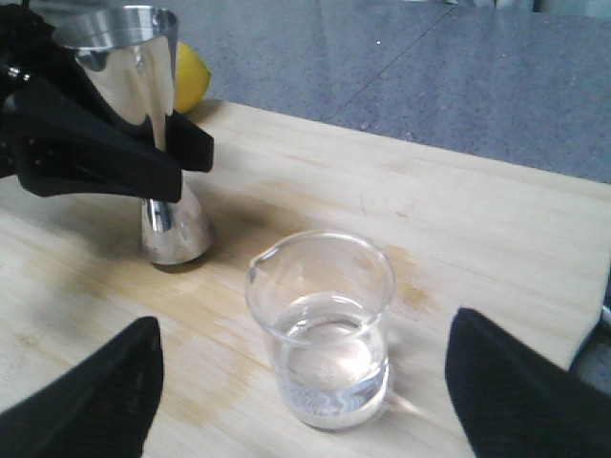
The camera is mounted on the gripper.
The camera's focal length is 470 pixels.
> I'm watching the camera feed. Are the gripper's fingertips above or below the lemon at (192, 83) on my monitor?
The gripper's fingertips appear below the lemon at (192, 83) in the photo.
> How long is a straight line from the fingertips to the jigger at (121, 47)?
I estimate 12.9 cm.
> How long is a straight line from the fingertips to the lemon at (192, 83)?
I estimate 29.1 cm.
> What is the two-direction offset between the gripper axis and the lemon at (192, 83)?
Shift 8.6 cm to the left and 4.2 cm up.
